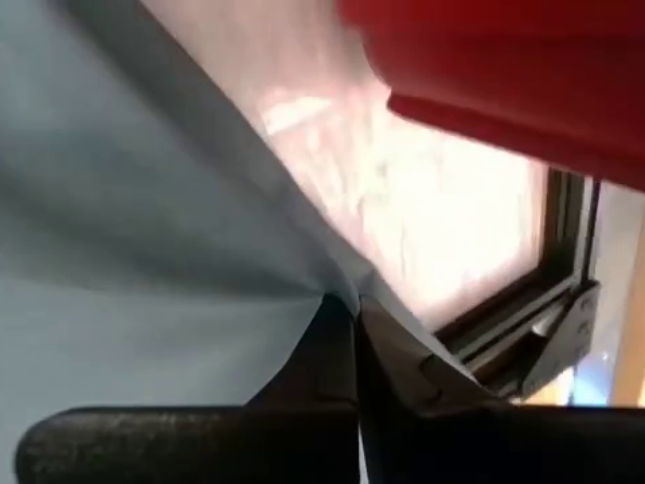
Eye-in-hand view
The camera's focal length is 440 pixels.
Query: What is the distance between the camera and the spot at pixel (524, 210)? A rough figure will do. Reply in plain English.
Result: Maybe 23 centimetres.
Query: Can you tell how far the spot at pixel (266, 120) is from the camera? A rough figure will do. Reply in plain English.
Result: That's 14 centimetres.
Query: Range to the spot at pixel (247, 184)? A rough figure will do. Reply in plain English.
Result: 15 centimetres, roughly.
Query: The spot at pixel (100, 249) is how far from the camera? A rough figure will do. Reply in plain English.
Result: That's 13 centimetres.
Query: How far back from the lens is the spot at pixel (105, 170)? A rough figure will do. Reply in plain English.
Result: Close to 12 centimetres.
